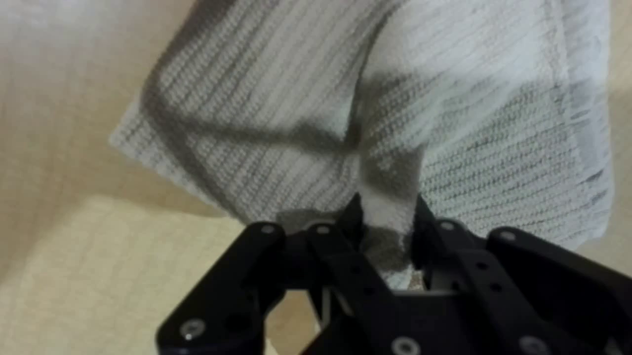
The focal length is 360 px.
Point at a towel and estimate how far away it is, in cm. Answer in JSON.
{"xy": [276, 118], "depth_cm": 14.8}
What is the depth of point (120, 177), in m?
0.153
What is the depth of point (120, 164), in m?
0.151
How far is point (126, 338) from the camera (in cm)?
17.9
